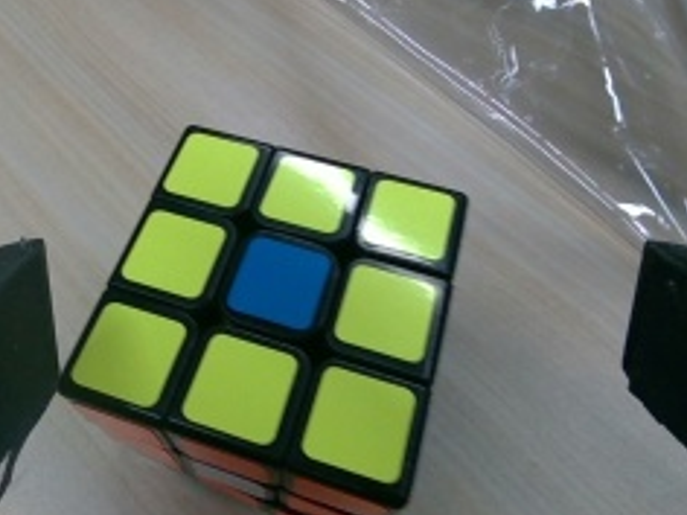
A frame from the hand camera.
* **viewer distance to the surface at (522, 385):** 16 cm
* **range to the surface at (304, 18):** 22 cm
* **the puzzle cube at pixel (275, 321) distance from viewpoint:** 10 cm
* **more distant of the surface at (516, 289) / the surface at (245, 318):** The surface at (516, 289)
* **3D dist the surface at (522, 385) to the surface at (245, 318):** 9 cm
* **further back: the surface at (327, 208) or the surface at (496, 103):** The surface at (496, 103)
